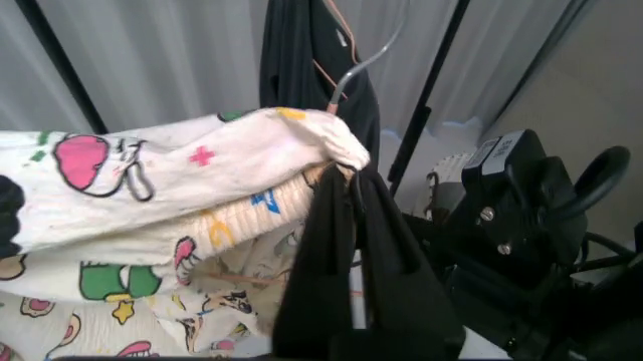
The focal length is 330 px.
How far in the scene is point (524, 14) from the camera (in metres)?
1.443

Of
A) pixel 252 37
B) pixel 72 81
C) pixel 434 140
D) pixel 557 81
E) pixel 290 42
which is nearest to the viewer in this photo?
pixel 72 81

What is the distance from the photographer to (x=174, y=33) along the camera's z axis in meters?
1.090

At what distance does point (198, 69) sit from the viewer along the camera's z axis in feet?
3.933

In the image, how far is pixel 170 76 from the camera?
3.991 feet

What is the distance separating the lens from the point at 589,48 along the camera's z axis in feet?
4.276

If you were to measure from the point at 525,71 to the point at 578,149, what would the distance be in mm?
545

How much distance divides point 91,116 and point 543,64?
178.2 centimetres

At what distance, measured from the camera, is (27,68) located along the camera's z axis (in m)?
1.029

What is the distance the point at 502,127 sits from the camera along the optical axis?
5.682 ft

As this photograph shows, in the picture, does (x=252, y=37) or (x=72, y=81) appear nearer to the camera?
(x=72, y=81)

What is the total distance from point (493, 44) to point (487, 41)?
0.054 metres

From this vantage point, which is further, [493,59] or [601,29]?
[493,59]

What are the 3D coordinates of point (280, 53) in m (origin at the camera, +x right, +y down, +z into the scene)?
(-0.078, -0.260, 0.657)

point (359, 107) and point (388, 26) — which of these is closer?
point (359, 107)

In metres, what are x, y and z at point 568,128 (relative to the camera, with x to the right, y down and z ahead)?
(1.108, -0.235, 1.429)

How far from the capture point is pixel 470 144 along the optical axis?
6.099ft

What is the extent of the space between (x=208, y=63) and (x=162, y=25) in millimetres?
194

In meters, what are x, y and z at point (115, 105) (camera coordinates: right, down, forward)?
(-0.793, -0.295, 1.249)

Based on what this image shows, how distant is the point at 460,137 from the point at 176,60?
154.1 cm

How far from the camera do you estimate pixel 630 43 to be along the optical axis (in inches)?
46.55

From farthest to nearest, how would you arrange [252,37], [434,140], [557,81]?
[434,140] → [557,81] → [252,37]

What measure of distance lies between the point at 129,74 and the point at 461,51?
1.402 m
